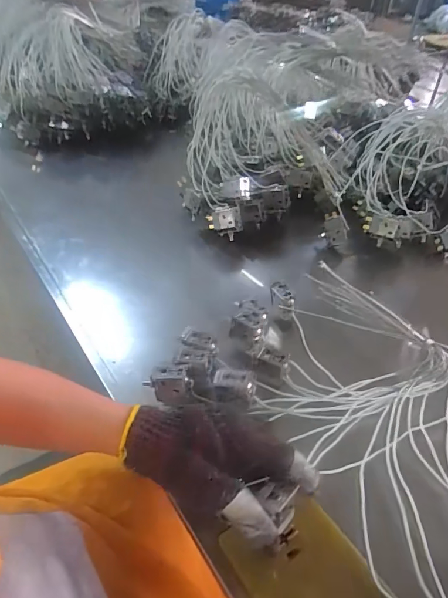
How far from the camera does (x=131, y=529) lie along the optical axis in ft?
1.659

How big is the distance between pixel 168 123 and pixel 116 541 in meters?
1.026

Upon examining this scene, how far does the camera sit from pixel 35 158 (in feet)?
3.383

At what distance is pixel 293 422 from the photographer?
0.442 m

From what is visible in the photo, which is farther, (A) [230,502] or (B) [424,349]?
(B) [424,349]

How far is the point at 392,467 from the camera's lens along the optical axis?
0.406 m

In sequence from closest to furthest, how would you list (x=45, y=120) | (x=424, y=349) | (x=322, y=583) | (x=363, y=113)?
(x=322, y=583) → (x=424, y=349) → (x=363, y=113) → (x=45, y=120)

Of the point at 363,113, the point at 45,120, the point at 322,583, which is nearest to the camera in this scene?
the point at 322,583

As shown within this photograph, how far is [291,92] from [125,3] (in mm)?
822

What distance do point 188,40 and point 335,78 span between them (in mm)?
445

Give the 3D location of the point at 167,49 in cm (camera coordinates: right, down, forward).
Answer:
(-14.0, -63.4, 106.2)

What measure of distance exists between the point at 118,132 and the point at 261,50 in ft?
1.667

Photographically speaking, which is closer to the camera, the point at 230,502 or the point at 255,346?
the point at 230,502

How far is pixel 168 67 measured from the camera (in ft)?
3.603

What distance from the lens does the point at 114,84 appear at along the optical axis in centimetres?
102.2

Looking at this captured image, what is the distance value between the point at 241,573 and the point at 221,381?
181mm

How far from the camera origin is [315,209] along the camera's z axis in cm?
79.3

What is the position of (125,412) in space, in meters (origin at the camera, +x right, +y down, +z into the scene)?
(-0.084, 0.099, 0.341)

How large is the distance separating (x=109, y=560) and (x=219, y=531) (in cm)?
19.0

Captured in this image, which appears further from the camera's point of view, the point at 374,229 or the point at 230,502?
the point at 374,229

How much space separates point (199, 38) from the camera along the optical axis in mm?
1145

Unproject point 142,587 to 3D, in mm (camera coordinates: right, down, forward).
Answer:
(-99, 353, 468)

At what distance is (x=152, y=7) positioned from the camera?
1.478 m
